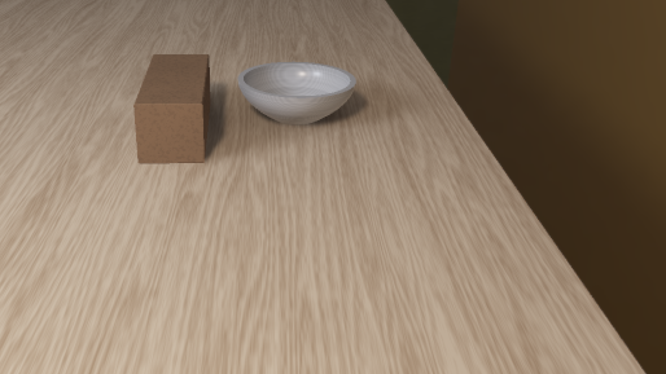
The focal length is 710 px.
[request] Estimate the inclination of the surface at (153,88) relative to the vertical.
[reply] 90°
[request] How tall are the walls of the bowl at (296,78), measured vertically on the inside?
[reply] 24 mm
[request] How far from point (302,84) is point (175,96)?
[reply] 141 mm
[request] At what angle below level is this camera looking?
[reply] 26°
